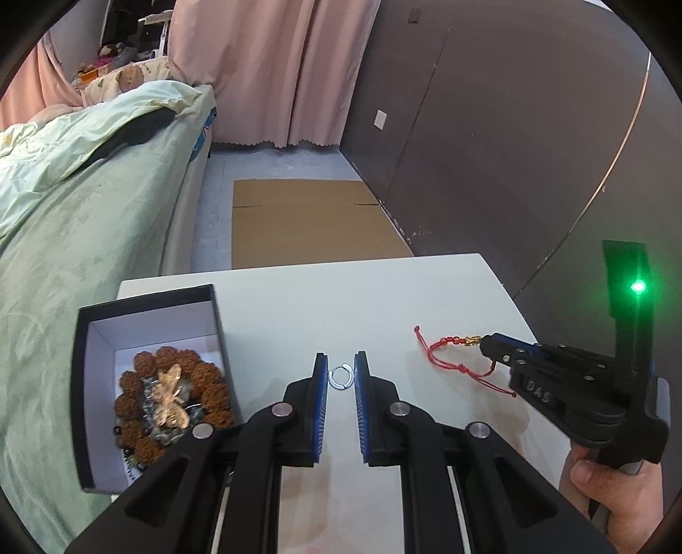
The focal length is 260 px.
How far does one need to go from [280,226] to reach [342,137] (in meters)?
0.970

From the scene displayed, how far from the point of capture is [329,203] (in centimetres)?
115.5

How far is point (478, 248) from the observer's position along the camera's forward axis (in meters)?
0.735

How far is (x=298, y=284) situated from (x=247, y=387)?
0.107 m

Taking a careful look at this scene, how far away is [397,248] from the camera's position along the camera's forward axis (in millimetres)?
1054

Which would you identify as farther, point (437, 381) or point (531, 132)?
point (531, 132)

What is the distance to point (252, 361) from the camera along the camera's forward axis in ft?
0.611

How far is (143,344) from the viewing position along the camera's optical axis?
159 millimetres

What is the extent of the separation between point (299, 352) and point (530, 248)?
0.662 meters

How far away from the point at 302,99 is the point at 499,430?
159.2 centimetres

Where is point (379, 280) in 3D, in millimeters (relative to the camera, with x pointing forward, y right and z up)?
(269, 39, 12)

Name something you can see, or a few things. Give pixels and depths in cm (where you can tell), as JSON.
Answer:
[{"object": "small silver ring", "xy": [339, 377]}, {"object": "black box", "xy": [149, 383], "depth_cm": 12.8}, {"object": "green-quilted bed", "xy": [85, 204]}, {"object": "white table", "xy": [383, 298], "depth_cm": 25.4}]

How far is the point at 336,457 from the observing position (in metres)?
0.155

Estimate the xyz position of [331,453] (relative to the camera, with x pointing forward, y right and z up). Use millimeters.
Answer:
(156, -7, -111)

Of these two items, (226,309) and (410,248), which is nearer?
(226,309)

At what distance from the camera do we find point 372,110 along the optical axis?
45.14 inches

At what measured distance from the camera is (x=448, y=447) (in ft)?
0.204

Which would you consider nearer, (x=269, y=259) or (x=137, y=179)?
(x=137, y=179)
